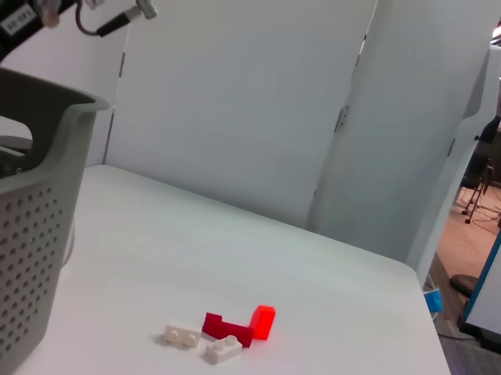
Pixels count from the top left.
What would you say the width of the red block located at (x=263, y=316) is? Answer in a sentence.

To grasp the red block located at (x=263, y=316), the gripper must open about 20 millimeters.

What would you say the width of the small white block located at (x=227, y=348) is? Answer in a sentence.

To grasp the small white block located at (x=227, y=348), the gripper must open about 17 millimeters.

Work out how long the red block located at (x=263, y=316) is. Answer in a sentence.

The estimate for the length of the red block located at (x=263, y=316) is 33 millimeters.

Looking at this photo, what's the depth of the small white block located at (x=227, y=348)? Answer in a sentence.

From the lens, the small white block located at (x=227, y=348) is about 419 millimeters away.

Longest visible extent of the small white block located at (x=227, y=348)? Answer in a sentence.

Judging from the image, the small white block located at (x=227, y=348) is about 32 millimeters long.

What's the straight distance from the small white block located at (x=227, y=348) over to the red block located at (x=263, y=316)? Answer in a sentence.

The 3D distance between the small white block located at (x=227, y=348) and the red block located at (x=263, y=316) comes to 49 millimeters.

